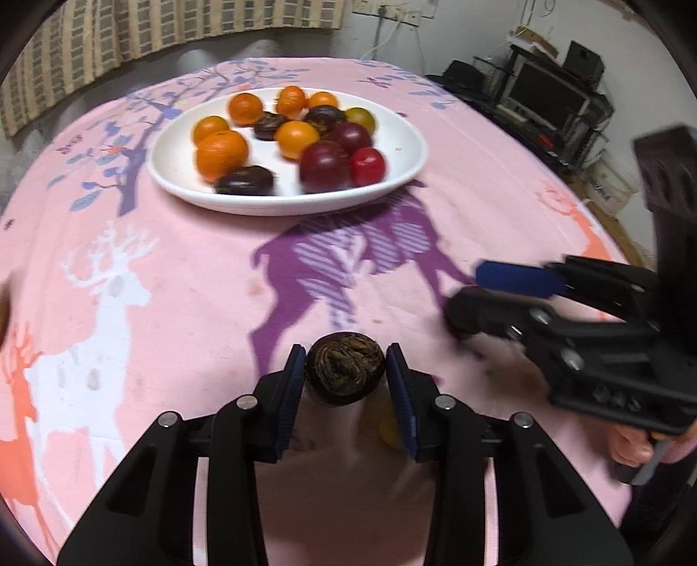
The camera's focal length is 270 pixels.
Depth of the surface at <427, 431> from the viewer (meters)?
0.07m

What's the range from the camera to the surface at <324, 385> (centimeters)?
11cm

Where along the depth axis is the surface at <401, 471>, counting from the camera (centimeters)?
10cm

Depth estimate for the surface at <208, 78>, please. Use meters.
0.36m

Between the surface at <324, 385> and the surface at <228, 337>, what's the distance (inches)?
2in

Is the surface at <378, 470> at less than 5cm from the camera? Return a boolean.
false

